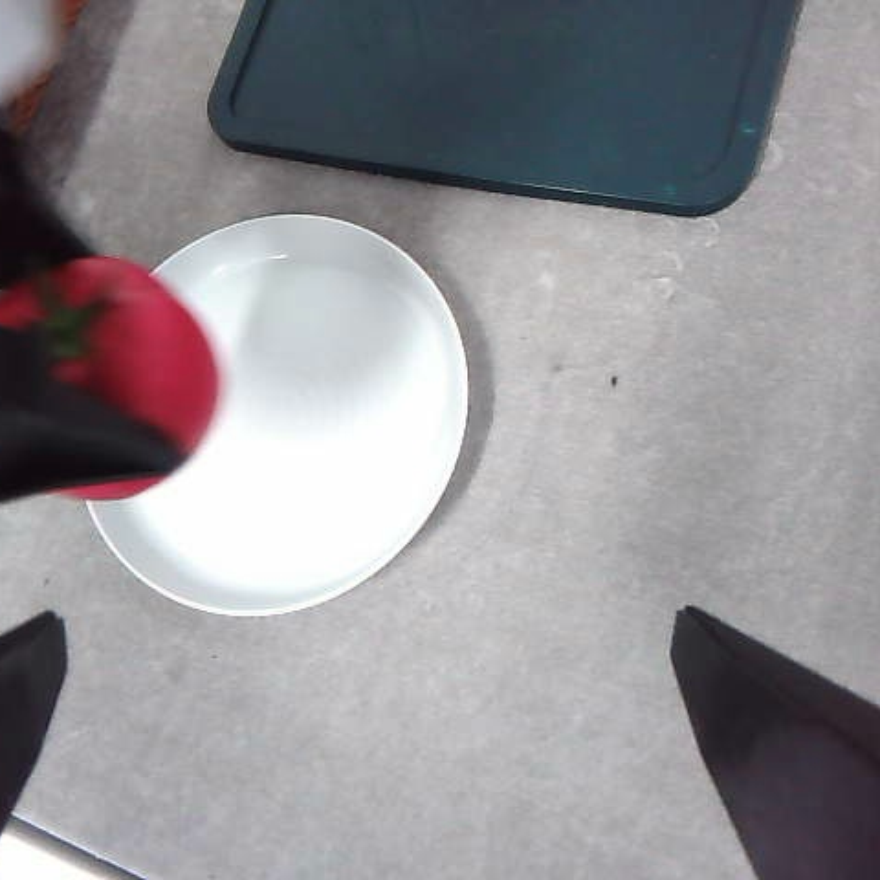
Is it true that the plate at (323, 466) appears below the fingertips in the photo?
no
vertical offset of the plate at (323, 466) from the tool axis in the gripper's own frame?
7.2 cm down
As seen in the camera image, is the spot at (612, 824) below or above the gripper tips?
below
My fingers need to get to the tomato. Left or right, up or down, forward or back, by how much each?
7.2 cm left, 1.0 cm up, 13.4 cm forward
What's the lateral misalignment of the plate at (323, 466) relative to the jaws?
2.0 cm left
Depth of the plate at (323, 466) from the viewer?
~36.6 cm
